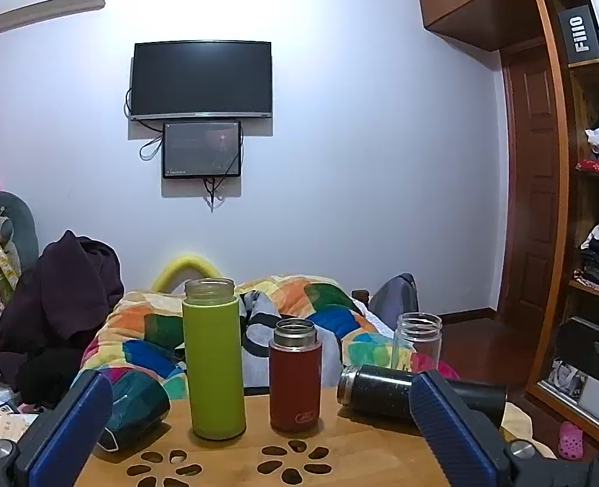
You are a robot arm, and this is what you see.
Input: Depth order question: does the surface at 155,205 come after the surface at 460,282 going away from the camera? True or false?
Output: false
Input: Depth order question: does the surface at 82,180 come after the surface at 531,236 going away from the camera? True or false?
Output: false
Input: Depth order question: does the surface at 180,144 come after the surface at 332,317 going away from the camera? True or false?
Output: true
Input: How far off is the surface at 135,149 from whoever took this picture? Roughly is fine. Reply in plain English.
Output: 1.7 m from the camera.
